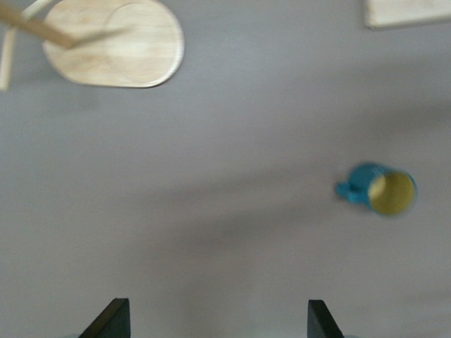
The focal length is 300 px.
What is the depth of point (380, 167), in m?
0.523
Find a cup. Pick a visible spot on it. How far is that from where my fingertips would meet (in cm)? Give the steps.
Where the fingertips would meet: pixel (219, 305), depth ≈ 16.4 cm
Cup: pixel (382, 187), depth ≈ 55.5 cm
Ahead = object depth − fingertip depth = 55.5 − 16.4 = 39.1 cm
Right of the fingertips ≈ 27.6 cm
Down from the fingertips ≈ -6.8 cm
Total distance = √(ahead² + right² + down²) = √(39.1² + 27.6² + (-6.8)²) = 48.3 cm
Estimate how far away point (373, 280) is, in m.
0.636
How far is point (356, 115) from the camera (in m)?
0.549
